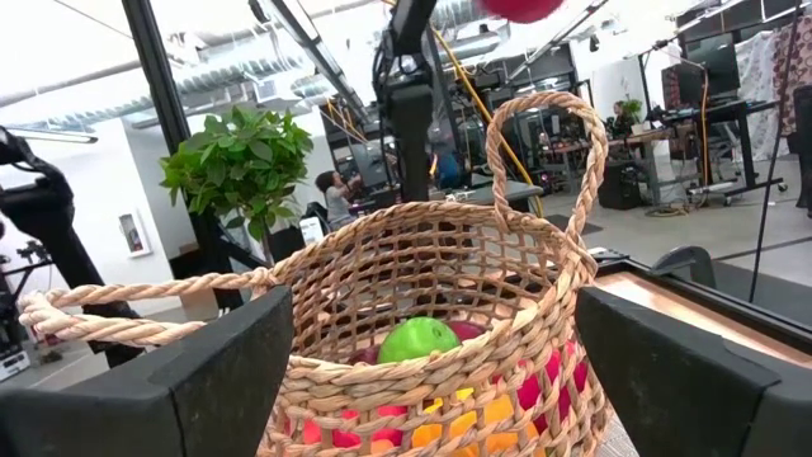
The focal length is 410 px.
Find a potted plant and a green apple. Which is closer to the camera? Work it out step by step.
Potted plant: at (235, 166), depth ≈ 57.8 cm
Green apple: at (421, 337), depth ≈ 38.4 cm
Compare the depths: 38.4 < 57.8
Answer: green apple
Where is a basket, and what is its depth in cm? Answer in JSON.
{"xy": [449, 260], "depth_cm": 46.8}
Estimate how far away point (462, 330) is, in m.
0.466
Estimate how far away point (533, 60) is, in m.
5.494
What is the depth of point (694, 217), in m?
3.669
